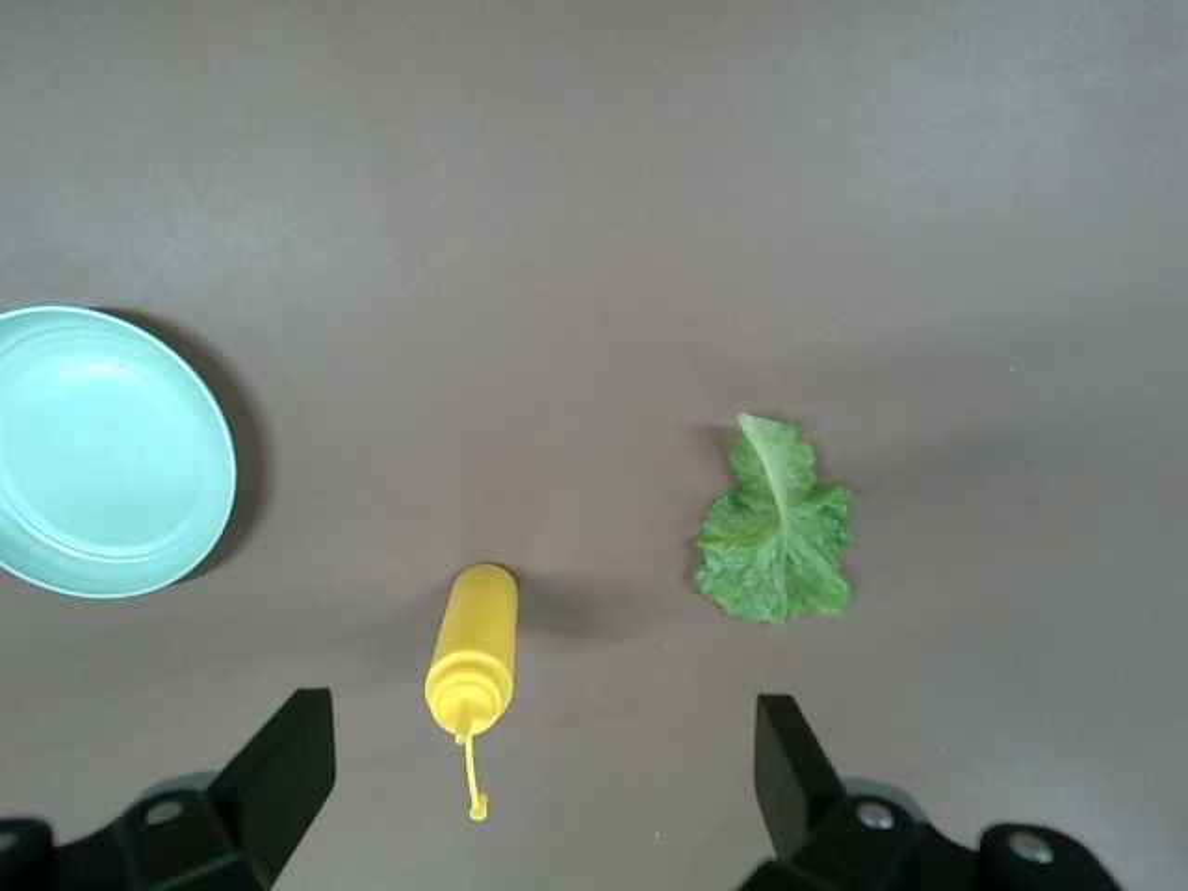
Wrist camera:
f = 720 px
Prompt: The leaf seen at (776, 544) — how wide is it in reality? Tell me briefly.
Response: Approximately 10.8 cm.

Prompt: closer to camera: the leaf seen at (776, 544) or the bottle seen at (472, 656)? Tell me briefly.
Response: Going with the bottle.

